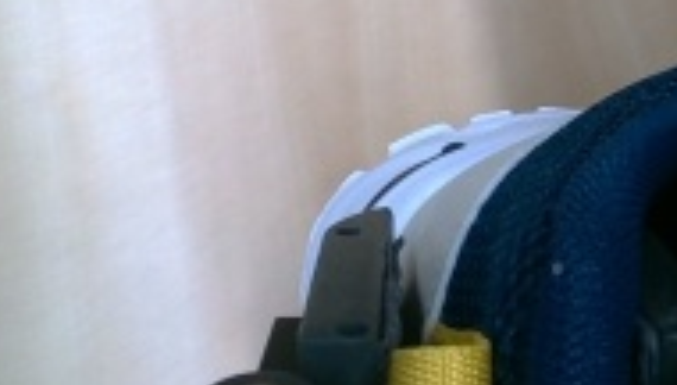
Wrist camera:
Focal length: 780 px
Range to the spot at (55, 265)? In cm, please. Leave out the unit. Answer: 19.8
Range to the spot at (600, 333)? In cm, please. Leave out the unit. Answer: 7.1
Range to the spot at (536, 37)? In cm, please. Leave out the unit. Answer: 19.7
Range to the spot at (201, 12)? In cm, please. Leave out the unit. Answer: 20.1
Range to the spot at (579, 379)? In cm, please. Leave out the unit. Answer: 7.0
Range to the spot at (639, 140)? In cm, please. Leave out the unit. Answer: 8.1
